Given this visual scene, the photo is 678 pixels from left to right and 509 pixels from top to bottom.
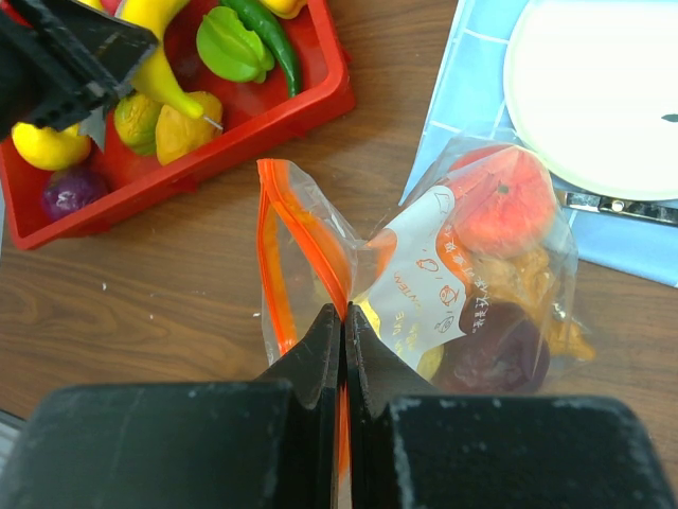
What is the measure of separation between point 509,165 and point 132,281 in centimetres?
45.3

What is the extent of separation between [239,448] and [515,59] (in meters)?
0.387

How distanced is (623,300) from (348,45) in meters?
0.336

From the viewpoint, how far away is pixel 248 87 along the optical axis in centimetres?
44.3

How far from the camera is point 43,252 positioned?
57.9 cm

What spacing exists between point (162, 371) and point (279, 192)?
1.419 ft

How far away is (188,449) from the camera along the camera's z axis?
0.099 ft

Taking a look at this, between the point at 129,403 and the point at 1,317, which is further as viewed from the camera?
the point at 1,317

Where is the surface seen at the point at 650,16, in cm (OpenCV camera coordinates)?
(22.7, -18.3, 30.8)

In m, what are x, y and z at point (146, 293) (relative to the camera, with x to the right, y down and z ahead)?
(-0.246, 0.039, 0.507)

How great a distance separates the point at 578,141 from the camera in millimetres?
324

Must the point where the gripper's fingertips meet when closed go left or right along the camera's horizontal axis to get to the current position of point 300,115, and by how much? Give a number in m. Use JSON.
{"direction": "left", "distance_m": 0.038}

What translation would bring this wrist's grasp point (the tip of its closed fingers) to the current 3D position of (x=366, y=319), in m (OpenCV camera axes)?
(0.007, 0.000, -0.022)

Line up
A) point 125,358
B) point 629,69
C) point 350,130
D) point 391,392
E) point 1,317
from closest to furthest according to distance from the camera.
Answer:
point 391,392 < point 629,69 < point 350,130 < point 125,358 < point 1,317

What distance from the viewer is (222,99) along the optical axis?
0.455 m

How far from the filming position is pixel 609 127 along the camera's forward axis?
12.49 inches

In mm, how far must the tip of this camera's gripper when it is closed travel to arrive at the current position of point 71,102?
256

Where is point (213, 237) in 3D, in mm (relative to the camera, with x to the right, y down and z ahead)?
(-151, -27, 469)

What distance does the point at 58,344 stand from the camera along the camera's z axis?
1.867ft

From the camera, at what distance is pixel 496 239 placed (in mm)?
261

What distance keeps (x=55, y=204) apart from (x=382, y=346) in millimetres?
512

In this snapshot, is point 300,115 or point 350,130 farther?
point 350,130

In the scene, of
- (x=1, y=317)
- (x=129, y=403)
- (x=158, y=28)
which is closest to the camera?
(x=129, y=403)

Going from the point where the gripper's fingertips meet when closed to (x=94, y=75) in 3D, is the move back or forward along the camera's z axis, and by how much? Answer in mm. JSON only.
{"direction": "forward", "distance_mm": 117}

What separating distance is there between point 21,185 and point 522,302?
0.561 metres

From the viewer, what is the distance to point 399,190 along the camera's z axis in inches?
15.32

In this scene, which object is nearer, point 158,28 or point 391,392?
point 391,392
